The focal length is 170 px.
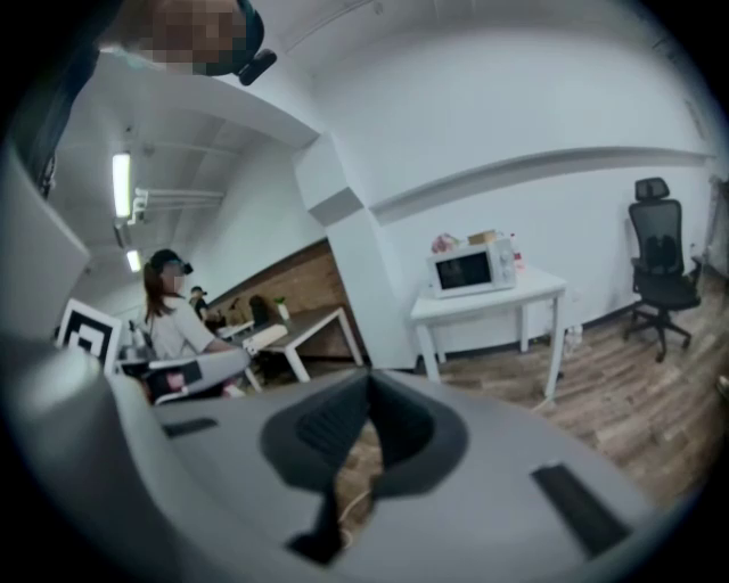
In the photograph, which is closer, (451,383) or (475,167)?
(475,167)

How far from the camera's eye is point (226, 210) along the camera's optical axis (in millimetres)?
2125

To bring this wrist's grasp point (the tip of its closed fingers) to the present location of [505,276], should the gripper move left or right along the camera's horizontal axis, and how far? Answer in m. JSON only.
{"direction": "right", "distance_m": 0.674}

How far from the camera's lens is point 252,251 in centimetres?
203.8

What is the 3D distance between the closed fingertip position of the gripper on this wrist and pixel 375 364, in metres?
1.648

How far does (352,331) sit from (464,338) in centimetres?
114.2

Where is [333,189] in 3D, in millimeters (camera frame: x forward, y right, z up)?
(1118, -252, 715)

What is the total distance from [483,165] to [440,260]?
30.42 inches

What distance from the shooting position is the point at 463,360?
4.528ft

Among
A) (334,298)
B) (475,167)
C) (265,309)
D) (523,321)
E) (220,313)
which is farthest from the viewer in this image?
(220,313)

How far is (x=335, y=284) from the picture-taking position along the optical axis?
5.830 feet

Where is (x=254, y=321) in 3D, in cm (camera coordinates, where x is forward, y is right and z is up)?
(241.9, -182.2, -53.6)

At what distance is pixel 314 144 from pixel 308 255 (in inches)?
43.21

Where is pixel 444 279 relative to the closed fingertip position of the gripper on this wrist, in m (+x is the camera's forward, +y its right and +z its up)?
(0.780, 0.427, 0.101)

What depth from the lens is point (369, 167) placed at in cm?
116.0

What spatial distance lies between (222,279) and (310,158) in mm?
2889

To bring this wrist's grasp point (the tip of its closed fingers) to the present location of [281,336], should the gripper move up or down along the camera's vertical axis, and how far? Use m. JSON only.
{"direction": "down", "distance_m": 0.356}

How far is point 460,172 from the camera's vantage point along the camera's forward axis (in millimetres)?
939

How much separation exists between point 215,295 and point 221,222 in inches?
67.05

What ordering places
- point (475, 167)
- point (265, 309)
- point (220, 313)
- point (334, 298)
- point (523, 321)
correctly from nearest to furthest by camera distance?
point (475, 167) < point (523, 321) < point (334, 298) < point (265, 309) < point (220, 313)

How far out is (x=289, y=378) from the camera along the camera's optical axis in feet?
6.444

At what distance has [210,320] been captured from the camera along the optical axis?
3208 millimetres

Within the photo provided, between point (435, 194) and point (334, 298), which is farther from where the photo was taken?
point (334, 298)

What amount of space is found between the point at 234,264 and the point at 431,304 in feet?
9.621

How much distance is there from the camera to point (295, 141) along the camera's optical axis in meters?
1.023

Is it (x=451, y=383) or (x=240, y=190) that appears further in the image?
(x=240, y=190)

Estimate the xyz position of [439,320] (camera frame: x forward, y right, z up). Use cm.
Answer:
(83.9, 36.9, -16.7)
